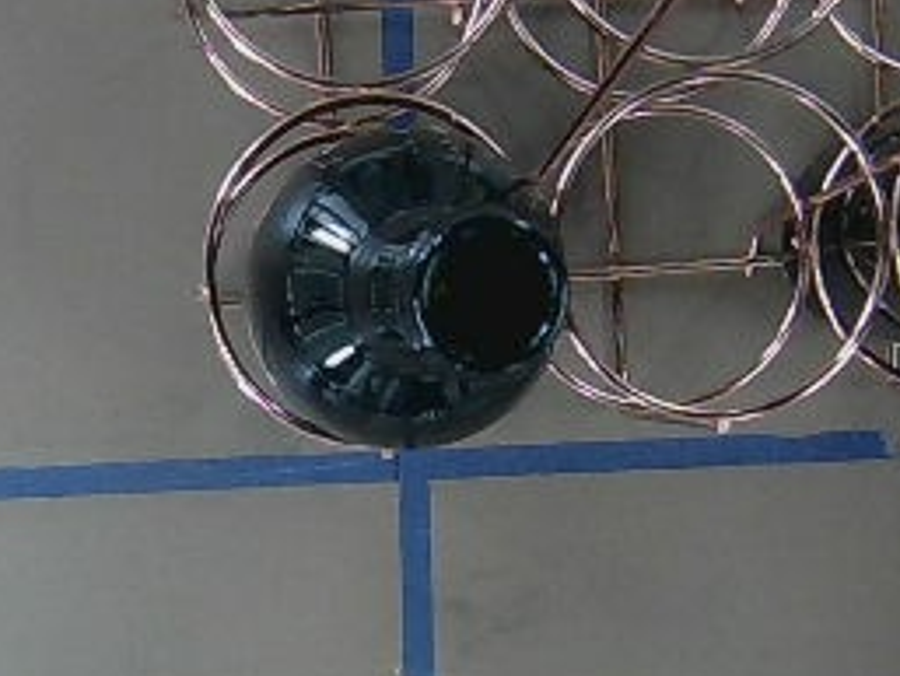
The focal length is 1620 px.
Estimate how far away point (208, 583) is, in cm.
52.3
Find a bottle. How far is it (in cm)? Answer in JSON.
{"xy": [411, 278], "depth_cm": 26.7}
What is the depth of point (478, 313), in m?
0.26
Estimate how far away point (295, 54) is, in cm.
50.8
